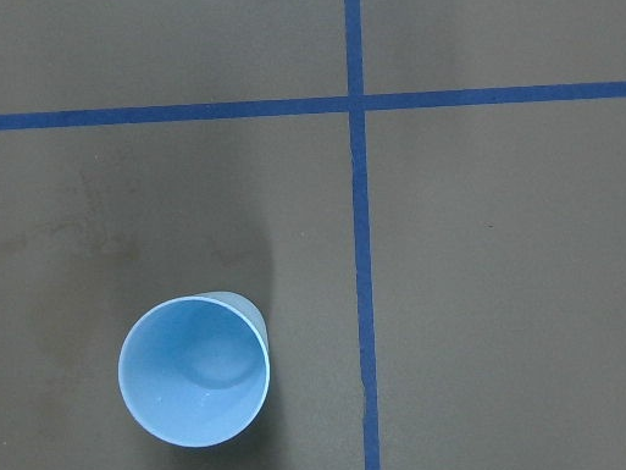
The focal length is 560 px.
depth of the spot at pixel column 466, row 182 - 36.0 cm
the spot at pixel column 456, row 347 observed depth - 36.7 cm
viewer distance to the spot at pixel column 406, row 232 - 36.3 cm
measured depth of the spot at pixel column 173, row 235 - 36.6 cm
point-to-point distance the spot at pixel column 456, row 347–the spot at pixel column 583, row 347 - 8.2 cm
the spot at pixel column 519, row 391 / the spot at pixel column 426, row 281 distance - 9.4 cm
the spot at pixel column 583, row 347 observed depth - 36.6 cm
